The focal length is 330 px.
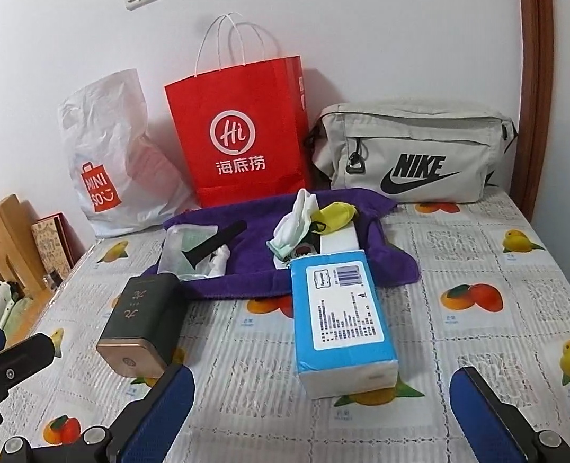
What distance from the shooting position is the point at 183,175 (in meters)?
0.693

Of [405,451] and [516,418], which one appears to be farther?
[405,451]

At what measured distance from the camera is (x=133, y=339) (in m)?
0.315

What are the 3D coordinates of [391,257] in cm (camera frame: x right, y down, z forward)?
(13.4, 3.1, 39.8)

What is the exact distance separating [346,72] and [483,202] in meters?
0.373

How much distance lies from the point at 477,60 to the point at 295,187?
474mm

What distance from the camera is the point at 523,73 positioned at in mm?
513

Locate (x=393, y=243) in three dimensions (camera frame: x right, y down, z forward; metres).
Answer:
(0.165, 0.016, 0.479)

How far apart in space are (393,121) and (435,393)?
43.7 centimetres

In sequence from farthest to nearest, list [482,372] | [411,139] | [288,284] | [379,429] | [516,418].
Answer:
[411,139]
[288,284]
[482,372]
[379,429]
[516,418]

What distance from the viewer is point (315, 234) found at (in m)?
0.462

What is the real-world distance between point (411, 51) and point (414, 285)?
18.61 inches

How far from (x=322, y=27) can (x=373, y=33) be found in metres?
0.099

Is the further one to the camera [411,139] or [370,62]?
[370,62]

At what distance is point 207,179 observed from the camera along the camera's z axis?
633 millimetres

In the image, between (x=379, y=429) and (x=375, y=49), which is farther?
(x=375, y=49)

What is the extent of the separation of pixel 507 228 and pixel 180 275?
53.4 centimetres

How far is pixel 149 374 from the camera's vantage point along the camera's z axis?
33.6 cm

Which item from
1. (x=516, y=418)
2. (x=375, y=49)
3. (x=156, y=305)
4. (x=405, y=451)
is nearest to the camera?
(x=516, y=418)

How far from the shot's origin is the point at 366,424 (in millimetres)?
253

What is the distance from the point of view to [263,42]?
583mm

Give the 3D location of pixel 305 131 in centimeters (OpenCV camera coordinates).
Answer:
(3.6, -19.5, 61.4)

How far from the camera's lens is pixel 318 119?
581 mm
